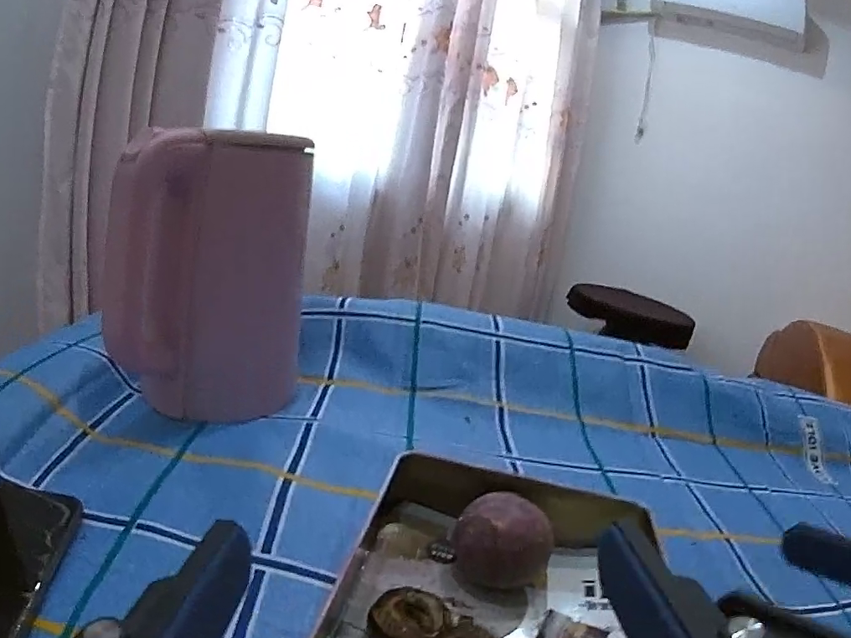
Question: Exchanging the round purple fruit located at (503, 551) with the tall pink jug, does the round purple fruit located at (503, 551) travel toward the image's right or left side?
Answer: Left

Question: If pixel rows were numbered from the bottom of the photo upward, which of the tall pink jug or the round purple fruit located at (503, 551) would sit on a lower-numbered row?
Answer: The round purple fruit

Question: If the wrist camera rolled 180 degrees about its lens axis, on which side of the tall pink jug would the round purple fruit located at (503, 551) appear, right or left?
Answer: Left

